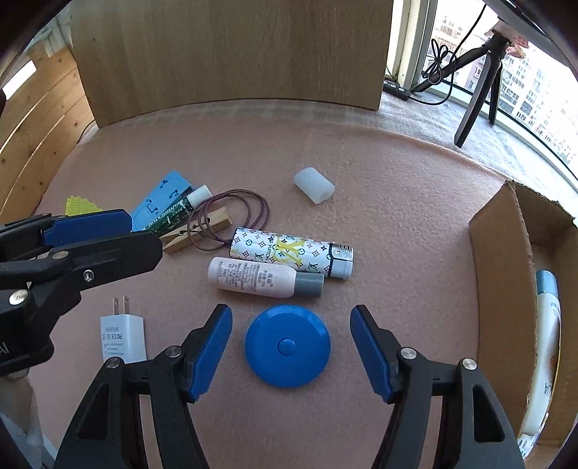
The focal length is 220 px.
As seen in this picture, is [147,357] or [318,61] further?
[318,61]

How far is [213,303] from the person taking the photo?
0.14 m

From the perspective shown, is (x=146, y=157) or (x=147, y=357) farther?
(x=146, y=157)

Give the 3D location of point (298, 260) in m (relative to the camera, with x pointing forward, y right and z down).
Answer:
(0.141, 0.006, 0.006)

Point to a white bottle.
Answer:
(546, 346)

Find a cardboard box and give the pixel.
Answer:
(502, 289)

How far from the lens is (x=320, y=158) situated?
7.43 inches

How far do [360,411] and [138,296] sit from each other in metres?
0.18

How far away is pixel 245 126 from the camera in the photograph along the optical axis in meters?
0.22

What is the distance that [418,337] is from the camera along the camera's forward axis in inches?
4.91

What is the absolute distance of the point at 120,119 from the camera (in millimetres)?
285

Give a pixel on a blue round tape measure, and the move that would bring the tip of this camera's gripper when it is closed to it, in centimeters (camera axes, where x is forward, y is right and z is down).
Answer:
(288,345), offset (-1.2, -0.2, 1.7)

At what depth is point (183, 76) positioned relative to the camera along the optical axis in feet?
0.72

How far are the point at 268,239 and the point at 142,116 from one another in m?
0.36

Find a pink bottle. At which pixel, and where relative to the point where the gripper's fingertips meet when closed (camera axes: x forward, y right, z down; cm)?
[260,278], offset (0.0, -1.8, -2.0)

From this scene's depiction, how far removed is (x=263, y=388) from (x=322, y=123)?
245mm

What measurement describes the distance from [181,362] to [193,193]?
135 mm

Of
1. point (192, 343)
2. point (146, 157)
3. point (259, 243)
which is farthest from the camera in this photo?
point (146, 157)

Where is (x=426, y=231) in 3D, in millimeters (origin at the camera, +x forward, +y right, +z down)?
(154, 108, -15)

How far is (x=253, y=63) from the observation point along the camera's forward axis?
0.20 m

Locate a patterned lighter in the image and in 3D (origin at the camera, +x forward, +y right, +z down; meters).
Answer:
(289,254), at (0.142, 0.000, 0.003)

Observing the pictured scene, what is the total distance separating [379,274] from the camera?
144 mm
